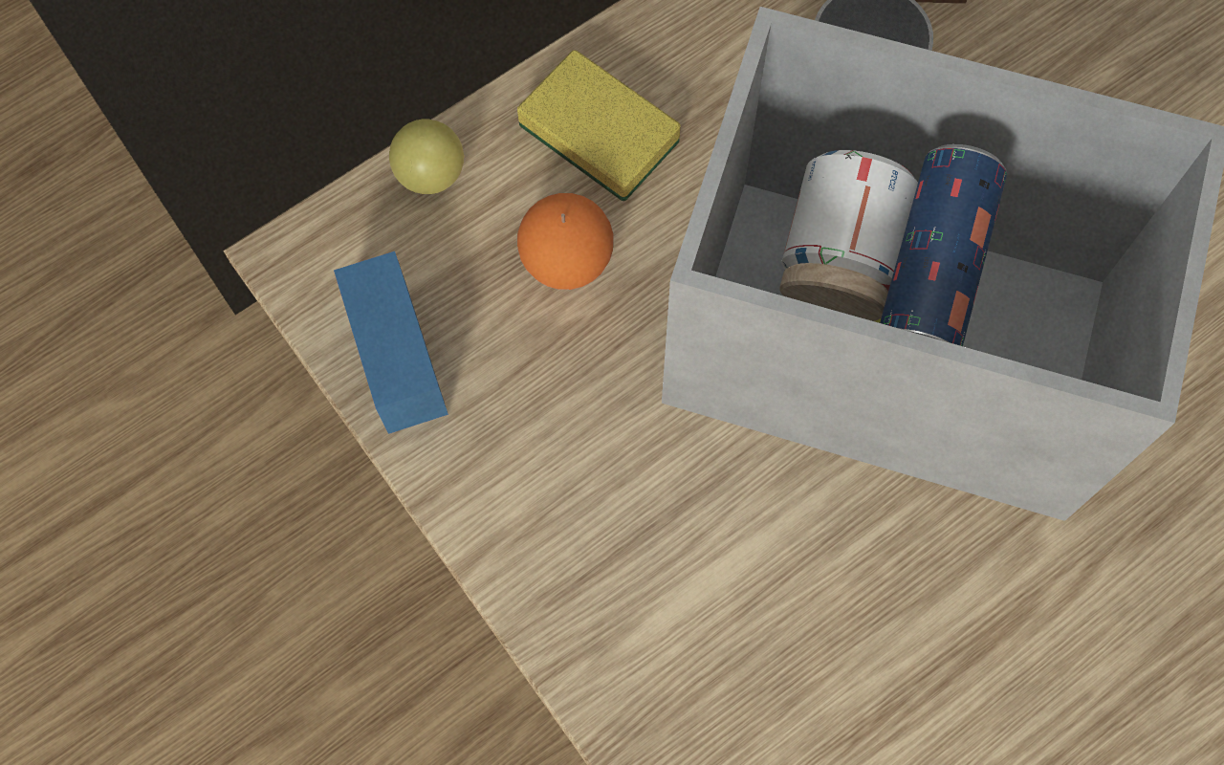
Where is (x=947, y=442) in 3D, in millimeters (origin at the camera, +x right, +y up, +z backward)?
(222, -40, -961)

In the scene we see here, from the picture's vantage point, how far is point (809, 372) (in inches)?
36.35

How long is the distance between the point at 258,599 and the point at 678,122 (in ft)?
2.885

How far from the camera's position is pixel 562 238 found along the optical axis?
40.97 inches

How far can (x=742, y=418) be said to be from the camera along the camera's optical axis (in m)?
1.042

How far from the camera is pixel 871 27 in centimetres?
113.3

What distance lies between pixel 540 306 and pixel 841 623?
12.66 inches

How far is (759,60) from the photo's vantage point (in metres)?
0.916

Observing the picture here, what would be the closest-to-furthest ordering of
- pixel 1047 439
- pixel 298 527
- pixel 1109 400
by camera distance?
pixel 1109 400 < pixel 1047 439 < pixel 298 527

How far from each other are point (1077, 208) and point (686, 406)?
1.008 ft

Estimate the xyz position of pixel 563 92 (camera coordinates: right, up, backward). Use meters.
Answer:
(-0.038, 0.226, -1.126)

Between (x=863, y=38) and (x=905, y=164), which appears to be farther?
(x=905, y=164)

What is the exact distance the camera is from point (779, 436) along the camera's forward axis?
105.3 cm

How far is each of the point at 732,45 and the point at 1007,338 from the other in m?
0.323

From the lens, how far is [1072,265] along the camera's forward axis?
1.083 metres

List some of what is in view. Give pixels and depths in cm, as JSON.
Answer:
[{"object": "block", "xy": [390, 342], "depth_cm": 102.1}, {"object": "can", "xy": [946, 243], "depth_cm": 89.7}]

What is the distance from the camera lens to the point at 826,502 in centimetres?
103.8

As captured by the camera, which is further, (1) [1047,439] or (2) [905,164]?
(2) [905,164]
